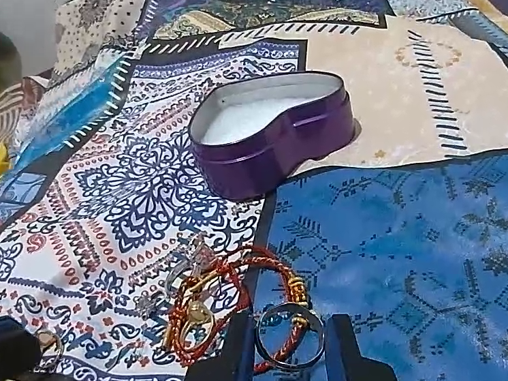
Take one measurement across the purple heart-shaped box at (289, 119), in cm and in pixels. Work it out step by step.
True size ~ 9.5 cm
Endpoints: (196, 159), (348, 95)
Size in pixels = sqrt((348 - 196)**2 + (159 - 95)**2) = 165 px
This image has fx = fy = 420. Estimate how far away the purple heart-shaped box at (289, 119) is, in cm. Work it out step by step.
Distance = focal length * true size / size in pixels = 420 * 9.5 / 165 = 24.2 cm
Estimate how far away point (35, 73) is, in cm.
155.6
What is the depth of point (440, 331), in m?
0.14
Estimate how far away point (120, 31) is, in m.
0.58
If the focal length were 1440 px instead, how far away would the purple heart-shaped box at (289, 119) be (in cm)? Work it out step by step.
Distance = focal length * true size / size in pixels = 1440 * 9.5 / 165 = 82.9 cm
